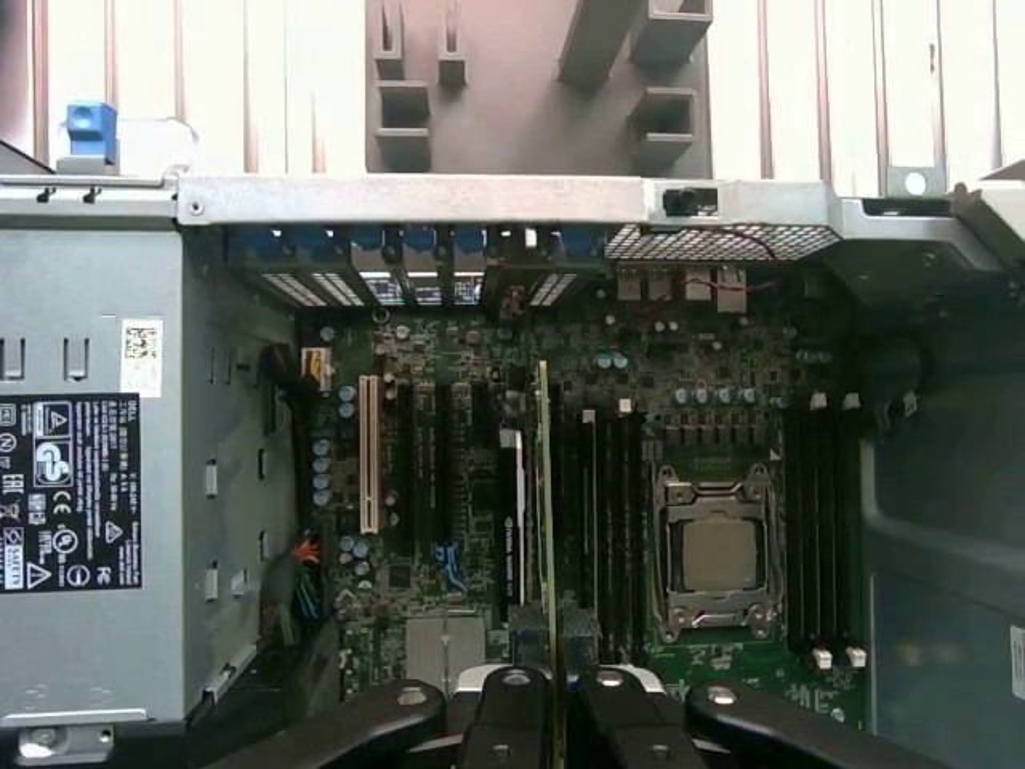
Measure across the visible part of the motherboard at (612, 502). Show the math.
Real size ≈ 31.2 cm
Opposite edges: (316, 512), (849, 495)
Size in the image = sqrt((849 - 316)^2 + (512 - 495)^2) = 533 px
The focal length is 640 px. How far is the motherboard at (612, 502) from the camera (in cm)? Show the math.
Depth = focal length * real size / size in the image = 640 * 31.2 / 533 = 37.5 cm
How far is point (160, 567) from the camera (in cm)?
20.8
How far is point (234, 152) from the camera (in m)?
0.37
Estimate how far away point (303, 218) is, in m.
0.21
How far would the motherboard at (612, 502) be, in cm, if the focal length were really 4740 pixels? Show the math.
Depth = focal length * real size / size in the image = 4740 * 31.2 / 533 = 277.5 cm
